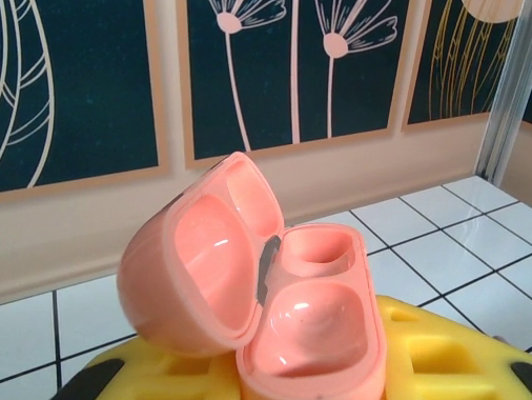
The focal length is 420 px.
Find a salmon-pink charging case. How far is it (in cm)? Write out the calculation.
Pixel: (216, 279)
Edge pixels: (155, 216), (384, 380)
Apparent size = sqrt((384 - 155)^2 + (380 - 216)^2) = 282 px
Actual size: about 4.1 cm
Depth = focal length * actual size / apparent size = 420 * 4.1 / 282 = 6.1 cm
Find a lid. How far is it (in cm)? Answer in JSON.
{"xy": [195, 258], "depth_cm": 6.6}
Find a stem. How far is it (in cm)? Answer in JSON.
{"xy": [227, 37], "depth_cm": 47.1}
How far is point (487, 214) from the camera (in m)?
0.67
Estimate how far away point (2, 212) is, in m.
0.43
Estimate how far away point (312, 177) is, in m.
0.63
